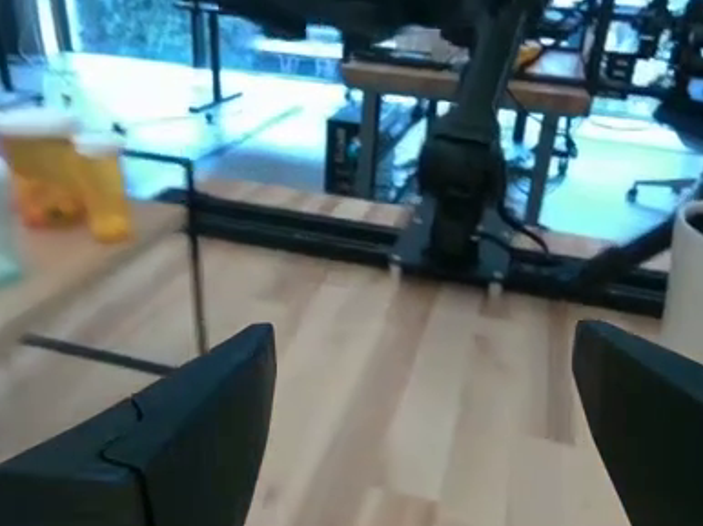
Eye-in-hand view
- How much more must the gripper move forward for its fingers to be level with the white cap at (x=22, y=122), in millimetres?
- 246 mm
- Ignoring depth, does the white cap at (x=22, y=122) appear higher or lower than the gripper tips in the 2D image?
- higher
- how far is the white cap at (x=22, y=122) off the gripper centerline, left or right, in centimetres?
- left by 21.3 cm
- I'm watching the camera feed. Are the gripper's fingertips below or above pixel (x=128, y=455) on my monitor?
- above
